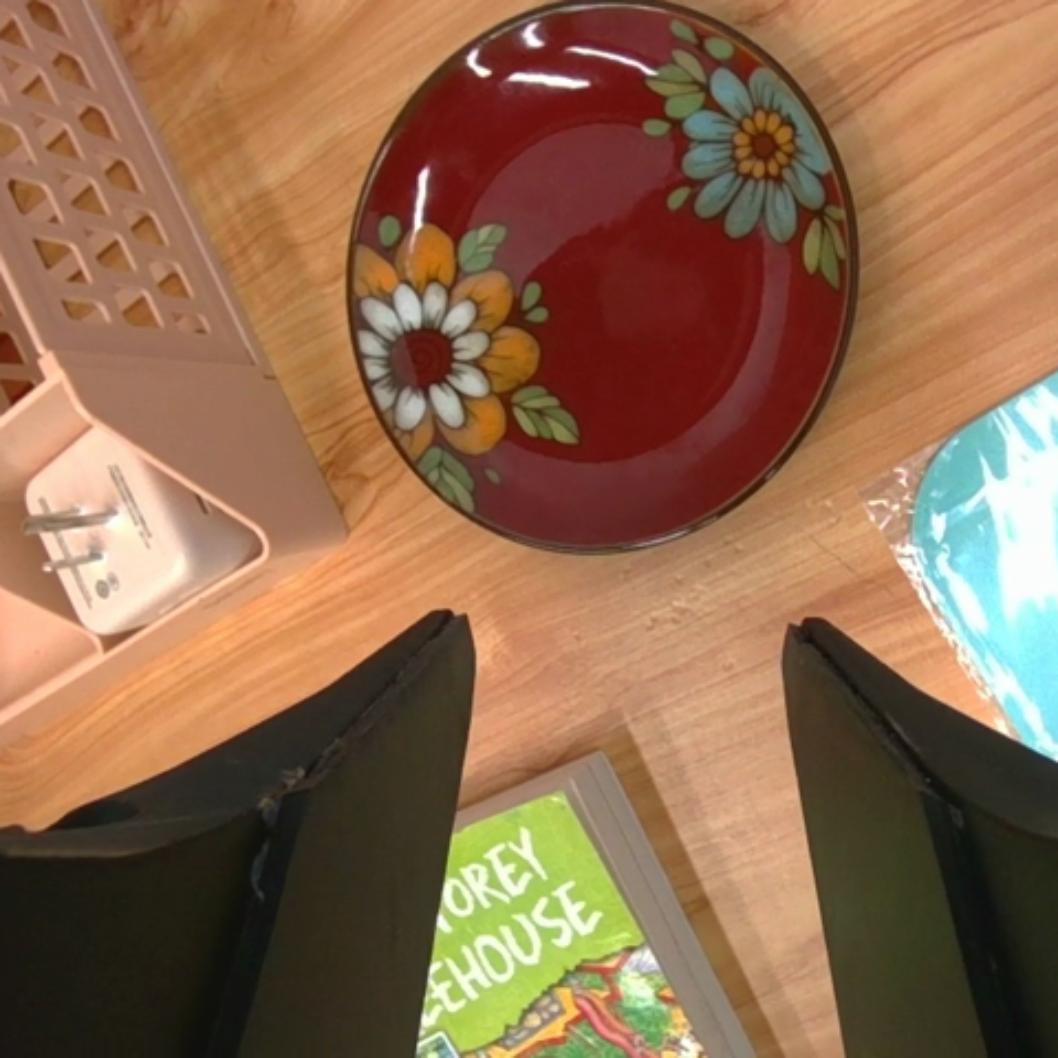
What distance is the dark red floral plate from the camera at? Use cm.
28.6 cm.
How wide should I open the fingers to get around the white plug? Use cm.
5.9 cm.
